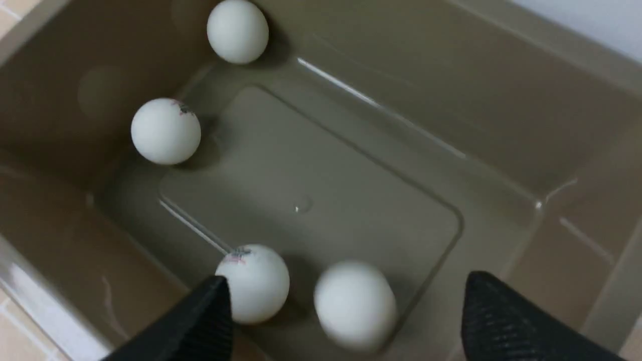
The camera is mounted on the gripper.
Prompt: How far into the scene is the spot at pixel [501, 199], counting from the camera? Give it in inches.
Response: It's about 10.6 in away.

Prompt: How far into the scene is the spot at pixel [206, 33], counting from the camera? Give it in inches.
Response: It's about 12.2 in away.

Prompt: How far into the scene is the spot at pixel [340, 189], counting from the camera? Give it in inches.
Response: It's about 11.1 in away.

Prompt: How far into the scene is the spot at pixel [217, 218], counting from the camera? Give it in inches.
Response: It's about 11.1 in away.

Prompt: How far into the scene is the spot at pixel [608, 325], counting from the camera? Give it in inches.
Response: It's about 6.3 in away.

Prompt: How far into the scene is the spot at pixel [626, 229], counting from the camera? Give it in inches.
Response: It's about 7.0 in away.

